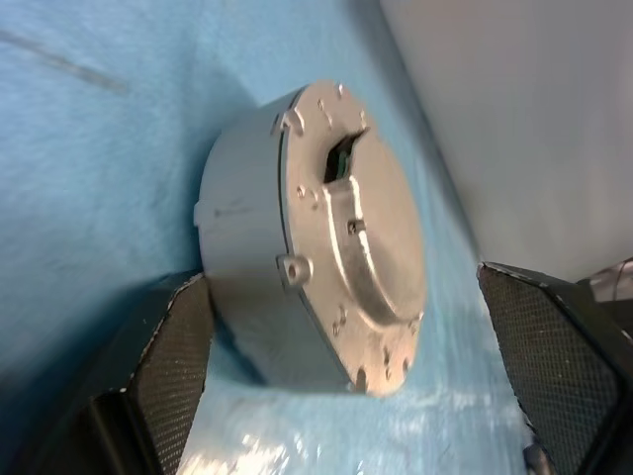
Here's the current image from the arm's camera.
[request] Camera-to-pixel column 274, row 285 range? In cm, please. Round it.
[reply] 9 cm from the camera.
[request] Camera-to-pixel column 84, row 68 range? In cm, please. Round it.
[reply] 9 cm from the camera.
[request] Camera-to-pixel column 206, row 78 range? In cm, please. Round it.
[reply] 12 cm from the camera.
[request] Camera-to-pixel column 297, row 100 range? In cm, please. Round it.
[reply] 10 cm from the camera.
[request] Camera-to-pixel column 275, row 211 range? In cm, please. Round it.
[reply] 9 cm from the camera.
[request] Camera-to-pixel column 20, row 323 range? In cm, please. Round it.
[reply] 7 cm from the camera.
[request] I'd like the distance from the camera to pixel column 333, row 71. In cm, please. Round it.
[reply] Maybe 22 cm.
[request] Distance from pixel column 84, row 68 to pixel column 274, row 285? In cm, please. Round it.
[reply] 7 cm
